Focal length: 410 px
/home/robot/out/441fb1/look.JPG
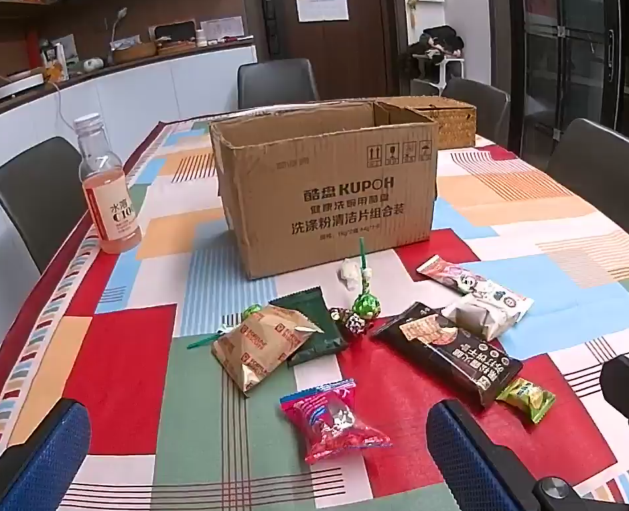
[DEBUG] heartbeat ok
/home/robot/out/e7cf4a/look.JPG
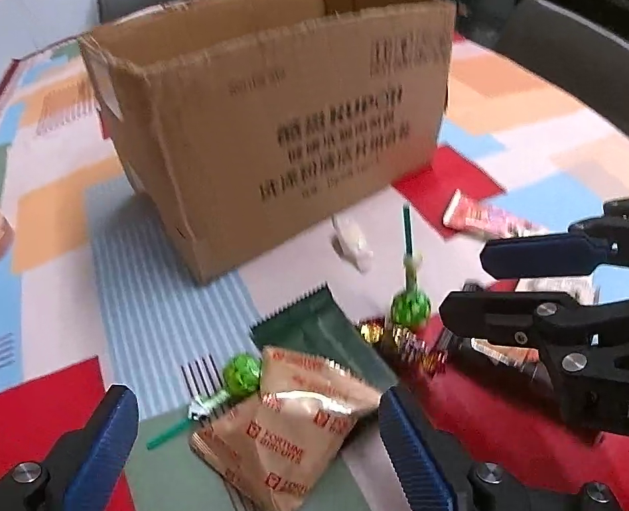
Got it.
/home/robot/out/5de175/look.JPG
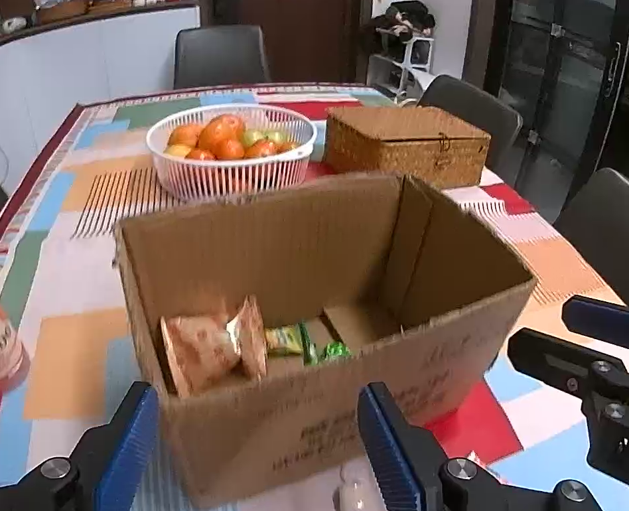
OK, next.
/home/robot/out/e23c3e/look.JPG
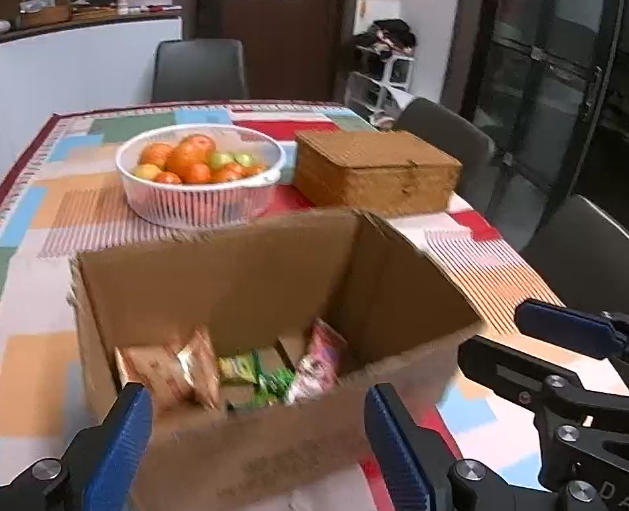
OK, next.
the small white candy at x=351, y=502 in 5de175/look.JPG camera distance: 24.6 cm
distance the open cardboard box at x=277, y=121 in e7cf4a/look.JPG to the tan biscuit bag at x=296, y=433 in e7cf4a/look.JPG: 16.0 cm
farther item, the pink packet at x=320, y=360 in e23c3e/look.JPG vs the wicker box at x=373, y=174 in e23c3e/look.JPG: the wicker box
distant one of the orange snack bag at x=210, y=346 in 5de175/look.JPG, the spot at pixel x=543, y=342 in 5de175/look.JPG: the orange snack bag at x=210, y=346 in 5de175/look.JPG
